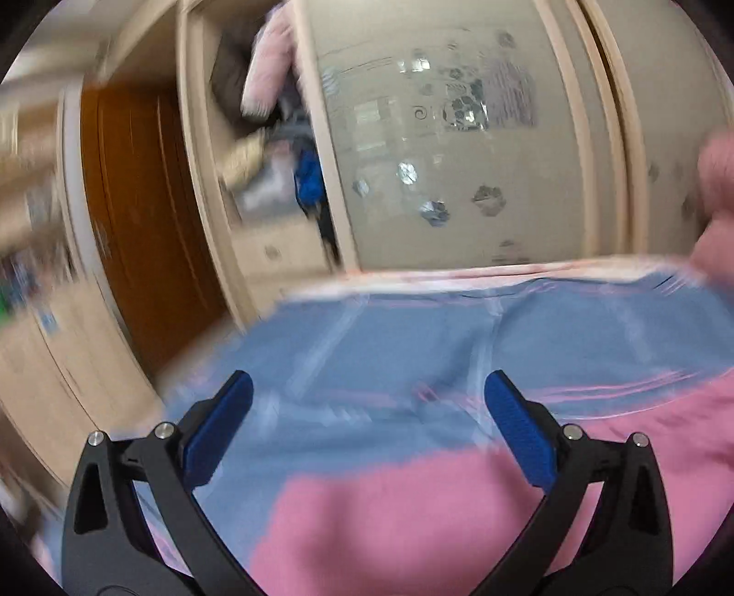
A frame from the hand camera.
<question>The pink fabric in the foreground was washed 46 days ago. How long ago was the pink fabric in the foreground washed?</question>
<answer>46 days ago</answer>
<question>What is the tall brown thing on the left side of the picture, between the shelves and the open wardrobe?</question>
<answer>A door</answer>
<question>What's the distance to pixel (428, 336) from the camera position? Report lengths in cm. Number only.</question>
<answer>48</answer>
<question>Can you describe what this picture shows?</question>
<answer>A gripper with two blue-padded fingers is held over a bed with blue and pink fabric on it, in a room with a large wardrobe and a brown door.</answer>
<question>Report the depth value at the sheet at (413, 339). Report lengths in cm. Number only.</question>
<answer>47</answer>
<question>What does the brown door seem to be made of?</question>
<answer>Wood</answer>
